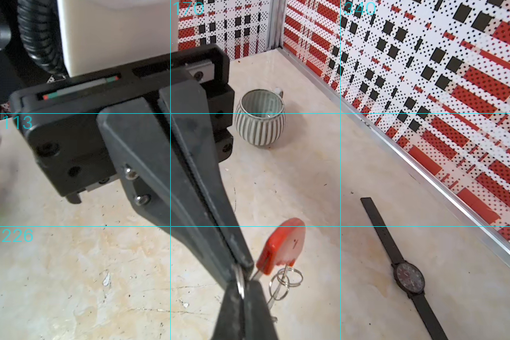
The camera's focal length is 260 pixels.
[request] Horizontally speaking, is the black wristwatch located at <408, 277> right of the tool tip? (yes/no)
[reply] Yes
